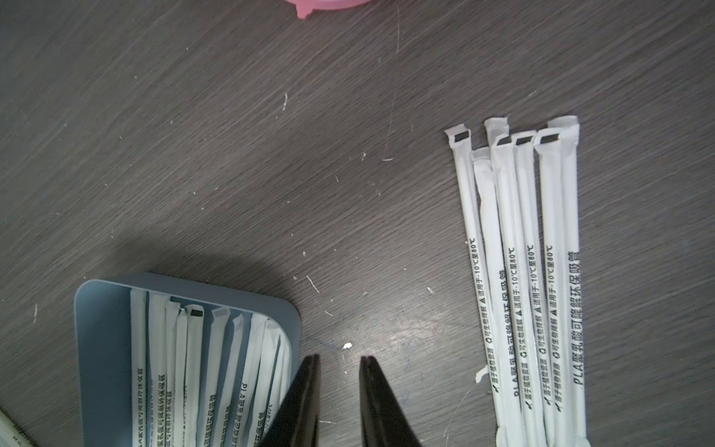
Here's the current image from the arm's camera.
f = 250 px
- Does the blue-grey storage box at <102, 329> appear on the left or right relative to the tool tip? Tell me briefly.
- Hmm, left.
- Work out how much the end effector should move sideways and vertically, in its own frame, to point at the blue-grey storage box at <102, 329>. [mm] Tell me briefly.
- Move 217 millimetres left and 87 millimetres down.
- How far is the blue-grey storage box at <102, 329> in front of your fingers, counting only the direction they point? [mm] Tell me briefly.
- That'd be 94 millimetres.
